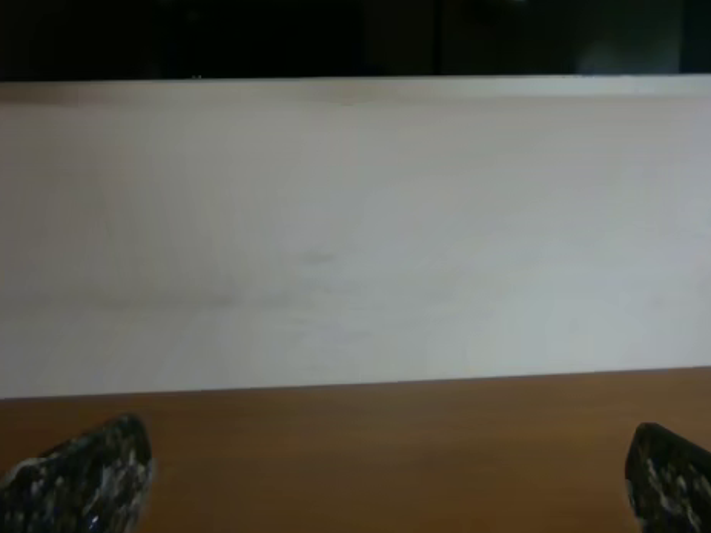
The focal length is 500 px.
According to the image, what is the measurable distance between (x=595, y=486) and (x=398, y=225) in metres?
0.354

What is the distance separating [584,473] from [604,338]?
0.247 m

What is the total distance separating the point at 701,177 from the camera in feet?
1.970

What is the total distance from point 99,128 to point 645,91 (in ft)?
2.147

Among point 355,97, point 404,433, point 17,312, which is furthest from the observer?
point 17,312

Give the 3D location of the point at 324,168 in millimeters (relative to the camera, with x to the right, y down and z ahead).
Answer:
(-35, -118, 606)

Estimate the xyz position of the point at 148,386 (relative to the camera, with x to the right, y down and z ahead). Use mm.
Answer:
(-269, 156, 674)

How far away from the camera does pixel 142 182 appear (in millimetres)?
614

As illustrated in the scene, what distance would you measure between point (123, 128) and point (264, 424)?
0.380m

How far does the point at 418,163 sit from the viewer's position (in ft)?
1.979

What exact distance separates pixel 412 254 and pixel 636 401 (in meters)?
0.330

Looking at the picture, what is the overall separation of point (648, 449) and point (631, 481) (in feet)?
0.034

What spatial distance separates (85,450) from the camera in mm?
81

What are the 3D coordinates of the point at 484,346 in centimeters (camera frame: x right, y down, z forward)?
(17.4, 10.7, 65.6)

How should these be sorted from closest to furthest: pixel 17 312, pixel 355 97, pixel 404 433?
pixel 404 433 < pixel 355 97 < pixel 17 312

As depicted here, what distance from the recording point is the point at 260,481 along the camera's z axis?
1.597 ft

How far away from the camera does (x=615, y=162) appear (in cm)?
59.8

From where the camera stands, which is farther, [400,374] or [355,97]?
[400,374]

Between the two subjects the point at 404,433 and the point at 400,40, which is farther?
the point at 400,40

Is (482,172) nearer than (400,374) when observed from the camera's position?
Yes

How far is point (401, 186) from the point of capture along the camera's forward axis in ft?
2.001

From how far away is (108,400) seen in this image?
2.175 feet

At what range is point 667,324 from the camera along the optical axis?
25.43 inches
